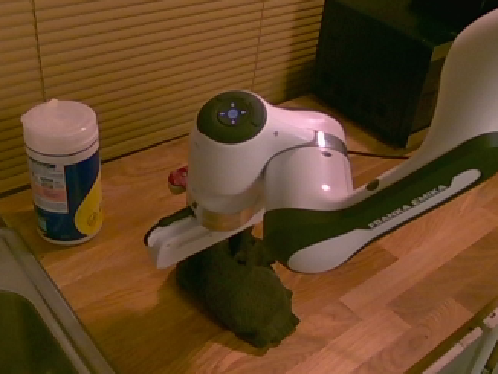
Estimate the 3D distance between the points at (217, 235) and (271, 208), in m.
0.177
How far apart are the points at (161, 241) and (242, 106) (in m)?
0.211
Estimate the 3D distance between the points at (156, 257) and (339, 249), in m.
0.252
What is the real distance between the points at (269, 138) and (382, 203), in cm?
13.1
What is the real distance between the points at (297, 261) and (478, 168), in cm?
19.5
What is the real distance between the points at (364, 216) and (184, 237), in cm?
25.1
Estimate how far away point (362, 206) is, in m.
0.576
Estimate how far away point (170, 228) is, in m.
0.737
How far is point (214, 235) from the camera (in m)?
0.788
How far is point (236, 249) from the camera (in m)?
0.893
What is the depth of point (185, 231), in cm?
73.7
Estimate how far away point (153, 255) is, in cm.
76.2
